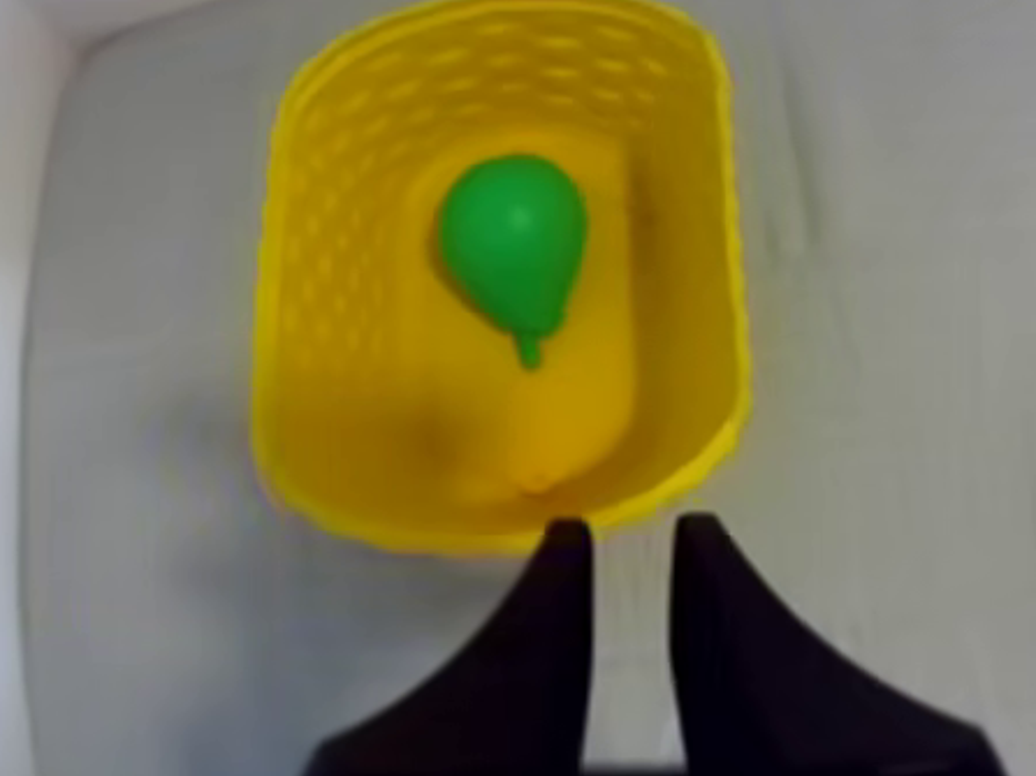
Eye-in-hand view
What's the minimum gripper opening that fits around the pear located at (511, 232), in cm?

6.9

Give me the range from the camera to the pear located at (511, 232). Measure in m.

0.384

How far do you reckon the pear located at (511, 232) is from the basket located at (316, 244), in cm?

8.7

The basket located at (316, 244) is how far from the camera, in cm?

37.8

